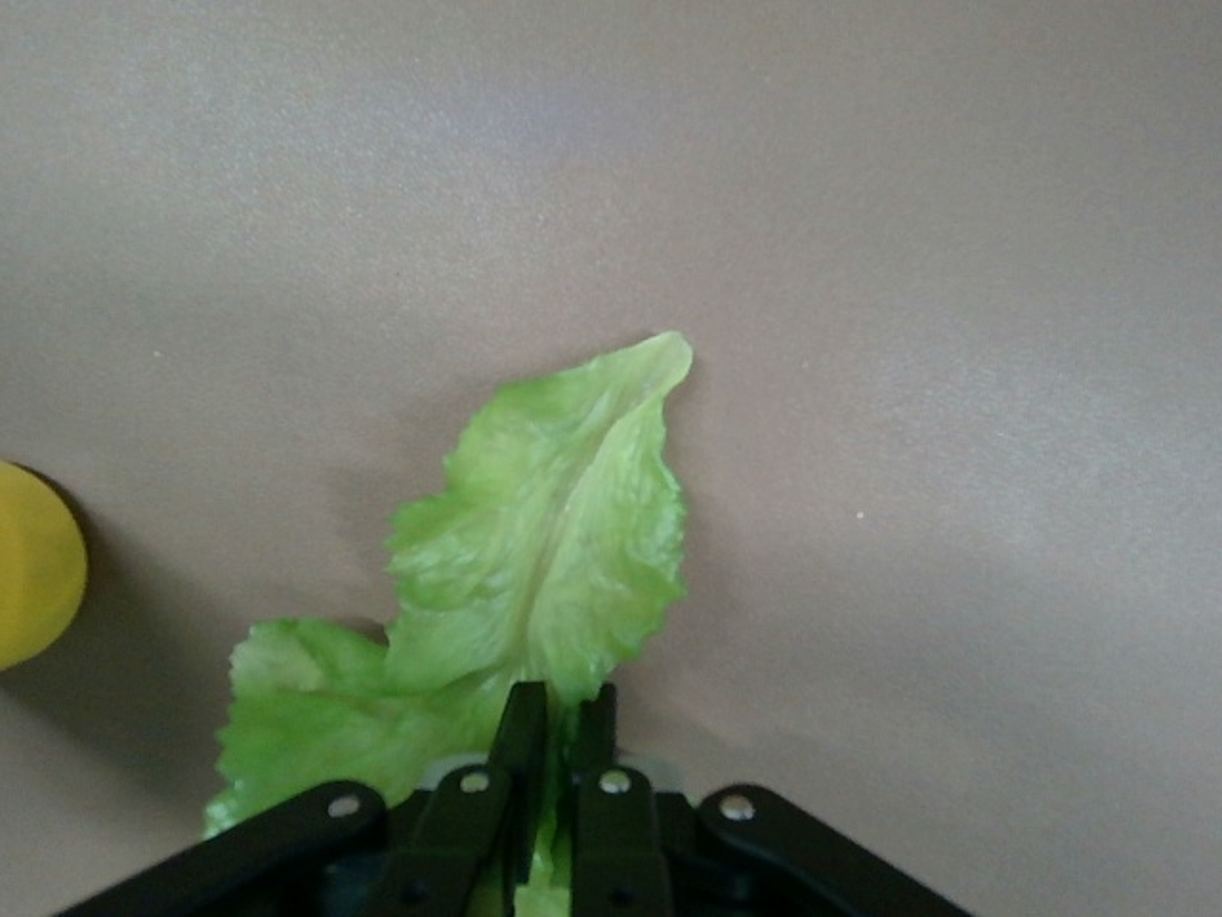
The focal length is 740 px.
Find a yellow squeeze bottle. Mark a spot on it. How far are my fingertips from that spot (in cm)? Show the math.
Where the fingertips would meet: pixel (567, 730), depth ≈ 16.4 cm
Yellow squeeze bottle: pixel (37, 562), depth ≈ 14.7 cm
Forward = object depth − fingertip depth = 14.7 − 16.4 = -1.7 cm
Right of the fingertips ≈ -10.5 cm
Down from the fingertips ≈ -3.9 cm
Distance = √(forward² + right² + down²) = √((-1.7)² + (-10.5)² + (-3.9)²) = 11.3 cm
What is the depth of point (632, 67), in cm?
15.6
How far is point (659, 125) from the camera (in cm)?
15.7
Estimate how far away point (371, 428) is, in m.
0.162
